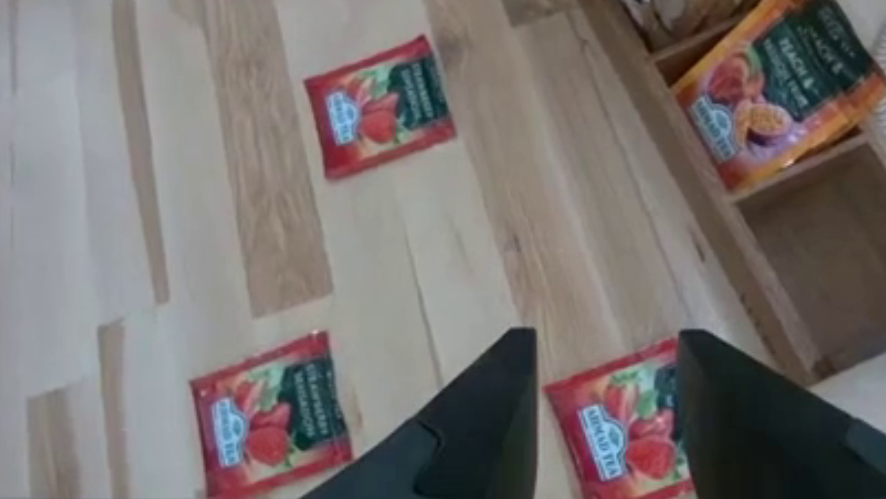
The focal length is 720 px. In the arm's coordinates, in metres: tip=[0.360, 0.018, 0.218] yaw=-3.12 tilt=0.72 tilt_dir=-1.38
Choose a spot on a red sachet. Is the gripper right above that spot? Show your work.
Red sachet: pixel (619, 429)
Where the gripper would land: (637, 441)
Offset right in the image ≈ -0.007 m
Offset up in the image ≈ 0.005 m
Image right, in the arm's axes = (cos(yaw), sin(yaw)) = (cos(-3.12), sin(-3.12)) = (-1.000, -0.022)
Image up, in the arm's axes = (-sin(yaw), cos(yaw)) = (0.022, -1.000)
Move = offset right * image right + offset up * image up = -0.007 * (-1.000, -0.022) + 0.005 * (0.022, -1.000) = (0.007, -0.005) m
New position = tip + move = (0.360, 0.018) + (0.007, -0.005) = (0.367, 0.013) m
Distance to move = sqrt(0.007^2 + (-0.005)^2) = 0.009 m
Lined up (within 0.02 m)? 0.009 < 0.02, so yes
